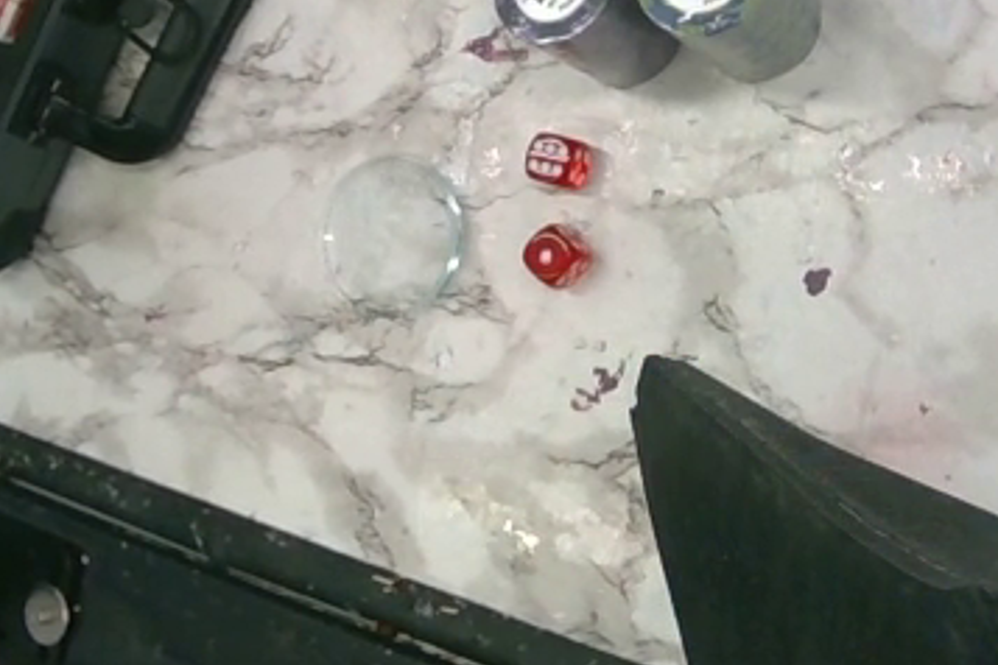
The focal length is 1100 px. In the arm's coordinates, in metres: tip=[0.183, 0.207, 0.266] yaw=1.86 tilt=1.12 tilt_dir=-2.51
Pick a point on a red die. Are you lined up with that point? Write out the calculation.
Red die: pixel (560, 163)
Spot straight below the gripper: (790, 391)
Offset right in the image ≈ -0.067 m
Offset up in the image ≈ 0.080 m
Image right, in the arm's axes = (cos(yaw), sin(yaw)) = (cos(1.86), sin(1.86)) = (-0.285, 0.958)
Image up, in the arm's axes = (-sin(yaw), cos(yaw)) = (-0.958, -0.285)
Move = offset right × image right + offset up × image up = -0.067 × (-0.285, 0.958) + 0.080 × (-0.958, -0.285) = (-0.058, -0.087) m
Target = tip + move = (0.183, 0.207) + (-0.058, -0.087) = (0.125, 0.120) m
Distance to move = √((-0.058)² + (-0.087)²) = 0.105 m
Lined up (within 0.02 m)? 0.105 ≥ 0.02, so no
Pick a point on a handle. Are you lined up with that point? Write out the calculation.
Handle: pixel (138, 135)
Spot straight below the gripper: (790, 391)
Offset right in the image ≈ -0.269 m
Offset up in the image ≈ 0.121 m
Image right, in the arm's axes = (cos(yaw), sin(yaw)) = (cos(1.86), sin(1.86)) = (-0.285, 0.958)
Image up, in the arm's axes = (-sin(yaw), cos(yaw)) = (-0.958, -0.285)
Move = offset right × image right + offset up × image up = -0.269 × (-0.285, 0.958) + 0.121 × (-0.958, -0.285) = (-0.039, -0.292) m
Target = tip + move = (0.183, 0.207) + (-0.039, -0.292) = (0.144, -0.085) m
Distance to move = √((-0.039)² + (-0.292)²) = 0.295 m
Lined up (within 0.02 m)? 0.295 ≥ 0.02, so no
